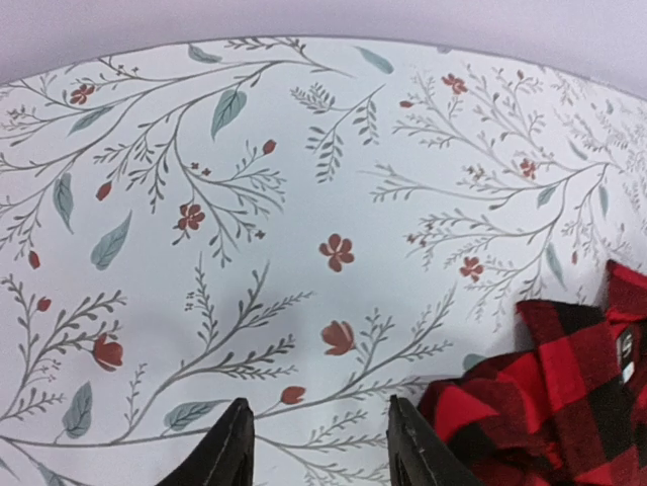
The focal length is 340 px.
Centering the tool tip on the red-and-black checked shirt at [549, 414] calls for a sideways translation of 4.4 inches to the right.
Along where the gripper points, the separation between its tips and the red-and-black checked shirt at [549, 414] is 0.7 inches.
